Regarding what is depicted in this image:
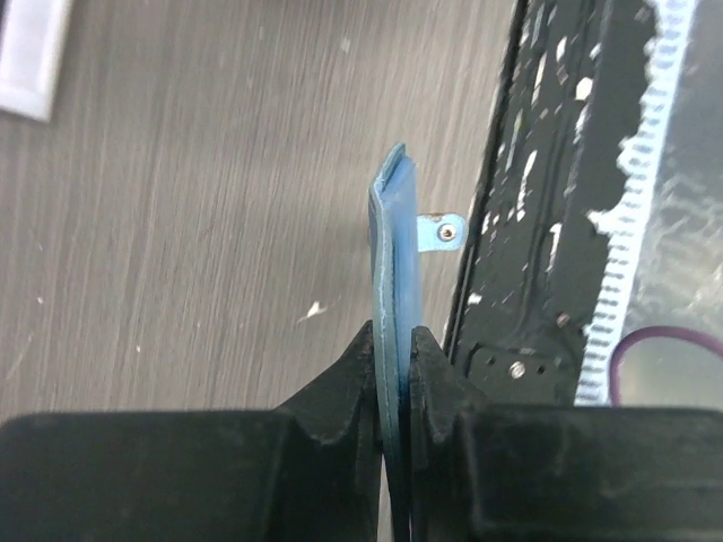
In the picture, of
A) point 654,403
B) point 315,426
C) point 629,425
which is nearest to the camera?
point 629,425

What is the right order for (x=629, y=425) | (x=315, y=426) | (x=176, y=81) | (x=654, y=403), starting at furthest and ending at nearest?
(x=654, y=403)
(x=176, y=81)
(x=315, y=426)
(x=629, y=425)

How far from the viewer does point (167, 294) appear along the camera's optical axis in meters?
0.356

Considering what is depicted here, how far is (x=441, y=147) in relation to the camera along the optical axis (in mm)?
354

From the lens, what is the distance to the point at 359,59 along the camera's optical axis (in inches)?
13.67

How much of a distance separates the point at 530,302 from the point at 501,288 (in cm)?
2.5

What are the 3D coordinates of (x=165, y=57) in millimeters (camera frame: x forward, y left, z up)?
(343, 133, 146)

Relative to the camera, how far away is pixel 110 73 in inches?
13.51

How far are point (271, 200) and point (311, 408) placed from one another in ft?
0.933

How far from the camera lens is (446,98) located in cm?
35.1

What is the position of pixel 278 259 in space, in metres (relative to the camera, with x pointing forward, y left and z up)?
(0.357, 0.059, 0.008)

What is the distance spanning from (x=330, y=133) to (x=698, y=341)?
331 millimetres

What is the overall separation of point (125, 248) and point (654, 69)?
409 millimetres

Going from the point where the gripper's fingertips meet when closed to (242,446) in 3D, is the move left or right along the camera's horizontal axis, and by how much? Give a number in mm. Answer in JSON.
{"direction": "left", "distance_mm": 18}

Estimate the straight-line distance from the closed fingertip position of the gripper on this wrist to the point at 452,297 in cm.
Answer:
22.2

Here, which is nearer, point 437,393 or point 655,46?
point 437,393

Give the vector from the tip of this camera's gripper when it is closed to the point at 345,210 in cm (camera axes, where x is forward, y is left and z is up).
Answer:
(20.7, 2.1, 6.2)

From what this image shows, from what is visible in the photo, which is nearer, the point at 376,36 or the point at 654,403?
the point at 376,36

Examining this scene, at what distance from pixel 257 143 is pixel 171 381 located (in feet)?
0.591

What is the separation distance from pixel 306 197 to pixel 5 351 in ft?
0.768

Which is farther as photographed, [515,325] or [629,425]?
[515,325]

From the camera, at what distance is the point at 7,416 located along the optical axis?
360 millimetres

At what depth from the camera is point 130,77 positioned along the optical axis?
13.54 inches

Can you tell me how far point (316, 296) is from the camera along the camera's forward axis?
36.0 cm

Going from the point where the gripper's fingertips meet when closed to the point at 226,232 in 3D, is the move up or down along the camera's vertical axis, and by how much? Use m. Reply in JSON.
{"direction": "up", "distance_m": 0.046}

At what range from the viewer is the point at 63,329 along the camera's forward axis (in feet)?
1.168

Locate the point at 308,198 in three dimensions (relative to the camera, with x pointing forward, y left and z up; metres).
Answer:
(0.354, 0.037, 0.052)
